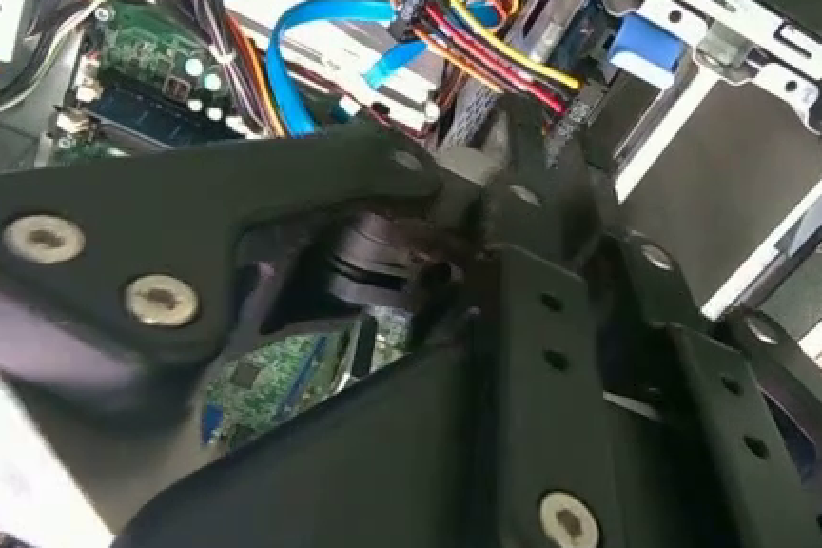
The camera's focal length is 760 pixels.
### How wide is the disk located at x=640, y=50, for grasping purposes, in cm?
1.7 centimeters

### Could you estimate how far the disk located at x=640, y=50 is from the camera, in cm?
18.4 centimeters

